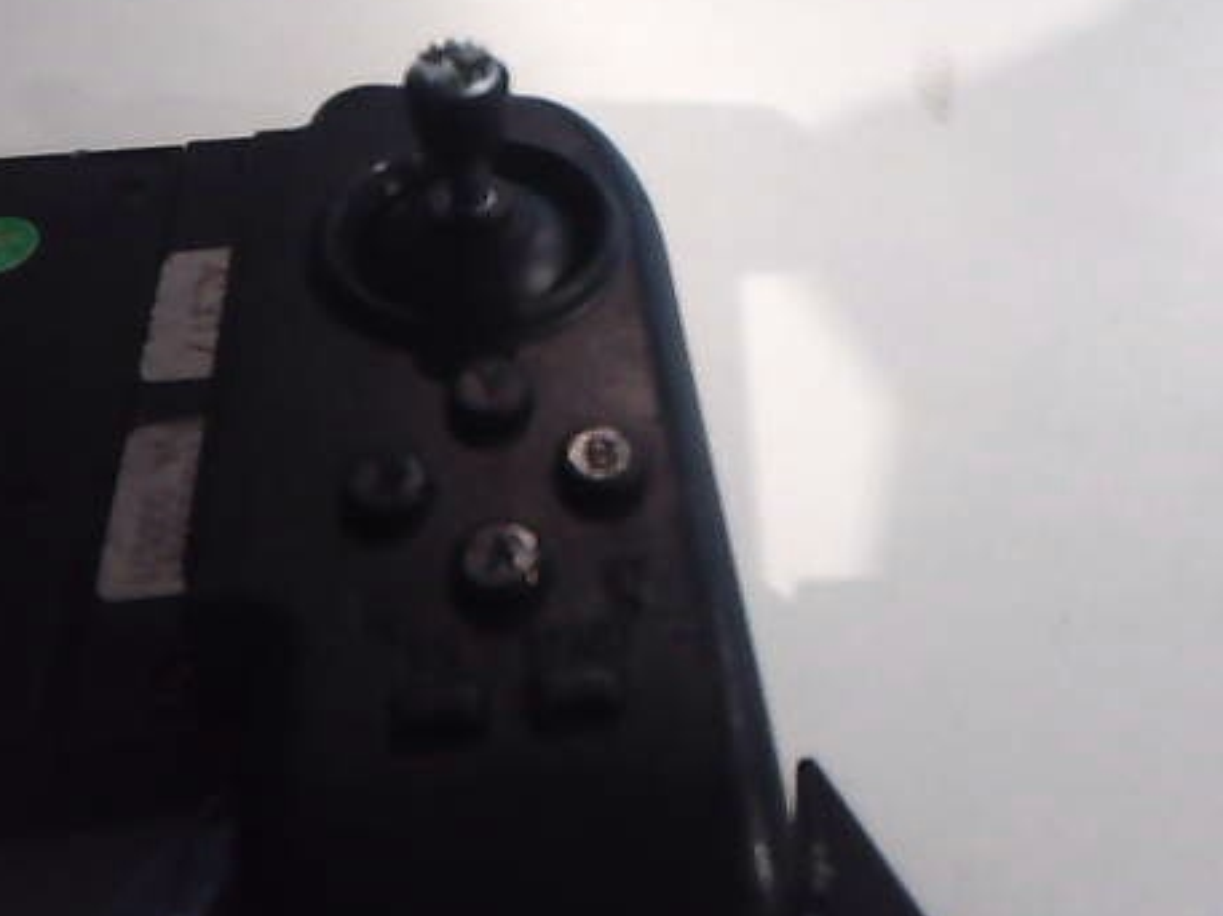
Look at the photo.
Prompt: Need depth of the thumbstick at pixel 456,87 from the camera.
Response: about 107 mm

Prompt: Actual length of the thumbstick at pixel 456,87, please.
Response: about 17 mm

